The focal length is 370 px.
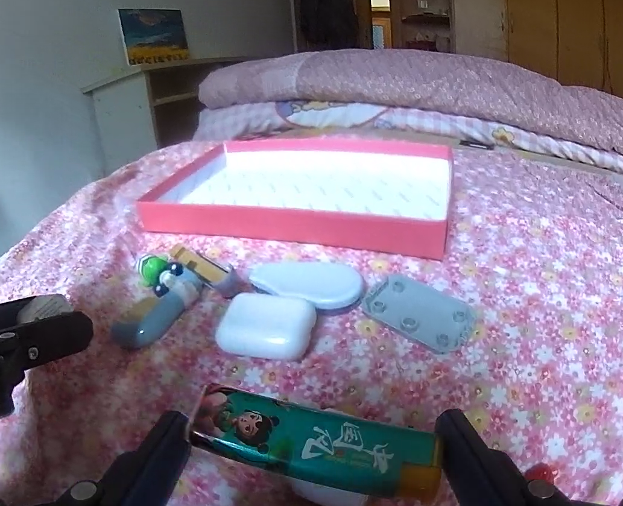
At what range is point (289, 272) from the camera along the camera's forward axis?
0.248 m

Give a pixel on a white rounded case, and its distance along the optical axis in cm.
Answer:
[266,326], 20.1 cm

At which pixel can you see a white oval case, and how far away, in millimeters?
(309, 281), 238 millimeters

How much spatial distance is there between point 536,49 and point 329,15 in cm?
165.5

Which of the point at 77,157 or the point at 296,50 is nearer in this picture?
the point at 77,157

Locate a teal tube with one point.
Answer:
[314,439]

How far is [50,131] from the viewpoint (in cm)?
120.1

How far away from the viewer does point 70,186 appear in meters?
1.346

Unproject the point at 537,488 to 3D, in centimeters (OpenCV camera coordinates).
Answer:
(5.2, 5.1, 6.0)

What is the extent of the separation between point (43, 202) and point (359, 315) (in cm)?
152.6

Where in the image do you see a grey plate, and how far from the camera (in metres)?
(419, 313), 0.218 metres

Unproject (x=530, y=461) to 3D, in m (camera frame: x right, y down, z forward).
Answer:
(0.107, 0.095, 0.135)

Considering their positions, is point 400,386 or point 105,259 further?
point 105,259

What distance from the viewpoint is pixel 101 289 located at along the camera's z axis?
0.876ft

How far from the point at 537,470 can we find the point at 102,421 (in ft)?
0.768

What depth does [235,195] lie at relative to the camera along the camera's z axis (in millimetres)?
380

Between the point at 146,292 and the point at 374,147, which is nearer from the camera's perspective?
the point at 146,292

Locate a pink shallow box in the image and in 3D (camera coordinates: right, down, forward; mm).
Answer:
(289,224), at (-17, -22, 281)

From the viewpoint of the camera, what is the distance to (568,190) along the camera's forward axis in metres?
0.418

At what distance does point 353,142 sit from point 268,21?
2.988 m

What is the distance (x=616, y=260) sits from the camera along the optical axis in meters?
0.248

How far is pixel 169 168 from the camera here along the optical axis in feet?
1.880
